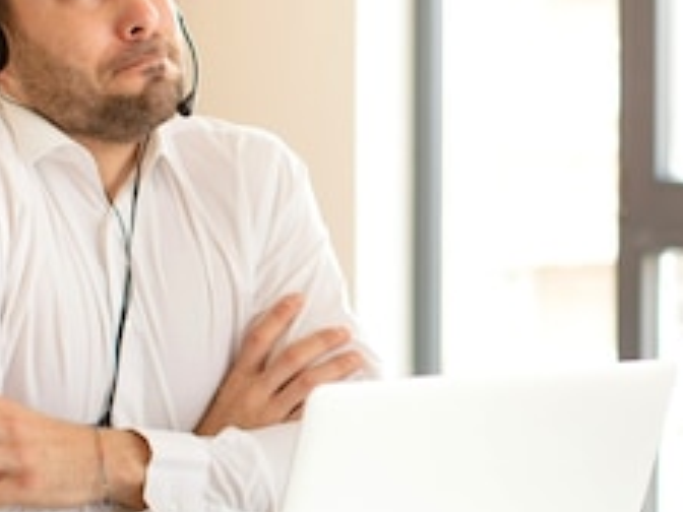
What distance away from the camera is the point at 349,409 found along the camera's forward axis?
5.65 ft

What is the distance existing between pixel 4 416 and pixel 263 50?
233 centimetres

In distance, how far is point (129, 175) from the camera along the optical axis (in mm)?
2811

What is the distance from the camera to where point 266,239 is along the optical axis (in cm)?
283

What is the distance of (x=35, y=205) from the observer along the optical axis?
8.84 feet

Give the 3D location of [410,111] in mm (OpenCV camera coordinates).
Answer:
(127, -268, 4604)

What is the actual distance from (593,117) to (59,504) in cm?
235

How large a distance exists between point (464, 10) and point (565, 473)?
9.28 ft

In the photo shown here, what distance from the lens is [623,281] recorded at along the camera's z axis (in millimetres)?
4232

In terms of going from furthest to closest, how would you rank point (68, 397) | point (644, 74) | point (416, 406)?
point (644, 74) → point (68, 397) → point (416, 406)

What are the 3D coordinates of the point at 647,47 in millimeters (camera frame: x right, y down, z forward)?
(520, -355, 4191)

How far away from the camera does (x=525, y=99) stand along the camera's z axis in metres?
4.71

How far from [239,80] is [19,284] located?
2136 millimetres

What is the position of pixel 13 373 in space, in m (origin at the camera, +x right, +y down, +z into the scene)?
(-0.35, 0.12, 2.67)

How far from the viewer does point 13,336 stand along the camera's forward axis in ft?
8.72

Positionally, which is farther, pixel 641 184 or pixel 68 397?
pixel 641 184

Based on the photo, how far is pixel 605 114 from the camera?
4.62 metres

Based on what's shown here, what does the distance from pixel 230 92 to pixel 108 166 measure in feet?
6.62

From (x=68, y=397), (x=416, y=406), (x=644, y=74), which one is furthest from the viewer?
(x=644, y=74)

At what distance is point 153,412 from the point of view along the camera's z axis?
2.73 meters

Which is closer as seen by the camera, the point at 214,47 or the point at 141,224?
the point at 141,224

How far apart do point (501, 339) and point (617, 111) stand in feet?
2.08
